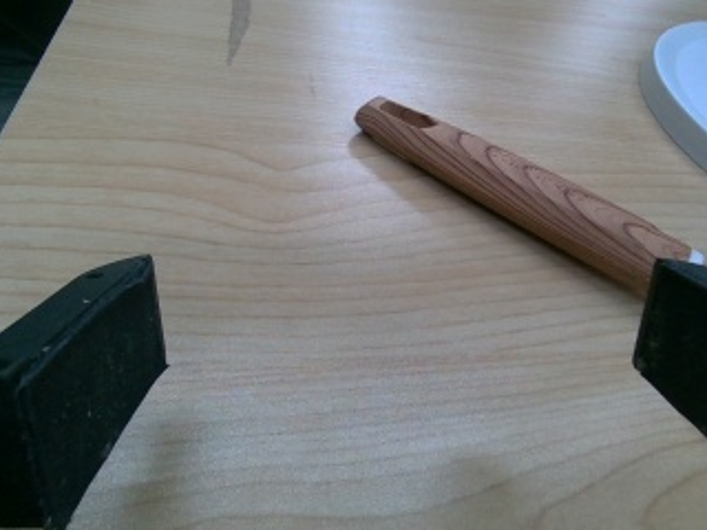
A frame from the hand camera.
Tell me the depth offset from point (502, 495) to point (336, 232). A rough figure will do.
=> ~4 centimeters
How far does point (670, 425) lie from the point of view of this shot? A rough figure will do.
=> ~13 centimeters
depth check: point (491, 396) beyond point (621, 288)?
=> no
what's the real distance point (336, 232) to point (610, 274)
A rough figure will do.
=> ~9 centimeters
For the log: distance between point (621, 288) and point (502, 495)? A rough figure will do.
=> ~8 centimeters
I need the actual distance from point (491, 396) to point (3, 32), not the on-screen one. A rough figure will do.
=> ~139 centimeters
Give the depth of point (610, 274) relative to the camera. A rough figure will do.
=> ~15 centimeters
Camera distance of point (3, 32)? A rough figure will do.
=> ~108 centimeters
